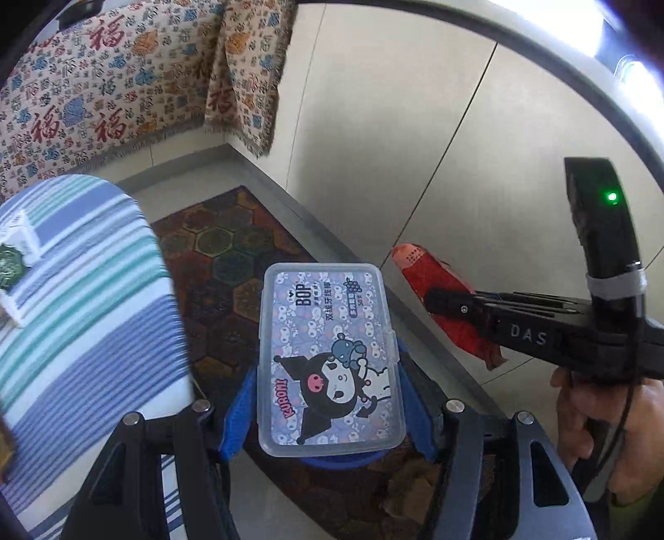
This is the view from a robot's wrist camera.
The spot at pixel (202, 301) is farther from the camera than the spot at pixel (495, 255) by twenty-three centimetres.
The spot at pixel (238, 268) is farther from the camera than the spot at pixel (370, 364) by sixty centimetres.
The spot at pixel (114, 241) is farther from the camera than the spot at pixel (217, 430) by nine centimetres.
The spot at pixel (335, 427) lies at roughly nine centimetres from the camera.
